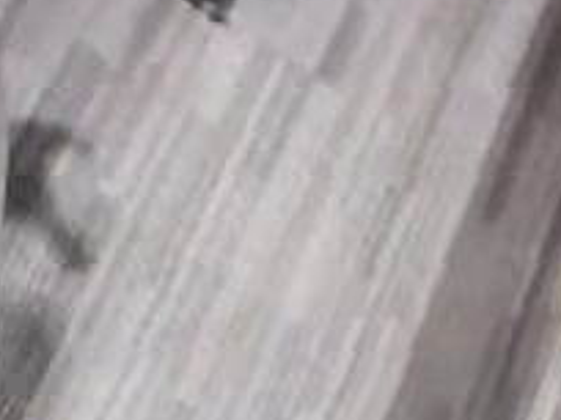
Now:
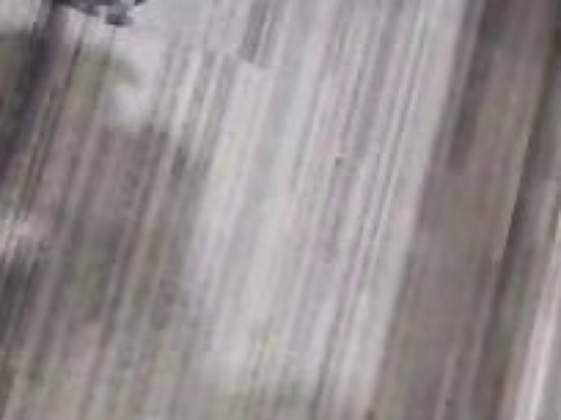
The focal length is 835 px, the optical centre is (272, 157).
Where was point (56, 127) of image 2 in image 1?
[148, 101]
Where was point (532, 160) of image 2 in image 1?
[557, 226]
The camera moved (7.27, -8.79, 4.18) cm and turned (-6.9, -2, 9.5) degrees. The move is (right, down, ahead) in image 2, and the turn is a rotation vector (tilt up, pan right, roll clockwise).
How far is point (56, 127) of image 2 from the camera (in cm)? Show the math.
Match in image 1: (148, 101)
Lens distortion: small
Corrected for the turn = (148, 101) rotated by (6.9, 2, -9.5) degrees = (160, 19)
Shift in y = 19 - 127 = -108 px
Pixels from centre = 19 - 157 = -138 px
Depth = (focal length · move down - pixels from centre · move ahead) / shift = (835 · (-8.79) - (-138) · 4.18) / (-108) = (-7339.65 - (-576.84)) / (-108) = -6762.81 / (-108) = 62.6 cm
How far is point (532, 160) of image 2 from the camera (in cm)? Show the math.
Match in image 1: (557, 226)
Lens distortion: small
Corrected for the turn = (557, 226) rotated by (6.9, 2, -9.5) degrees = (589, 75)
Shift in y = 75 - 160 = -85 px
Pixels from centre = 75 - 157 = -82 px
Depth = (focal length · move down - pixels from centre · move ahead) / shift = (835 · (-8.79) - (-82) · 4.18) / (-85) = (-7339.65 - (-342.76)) / (-85) = -6996.89 / (-85) = 82.3 cm
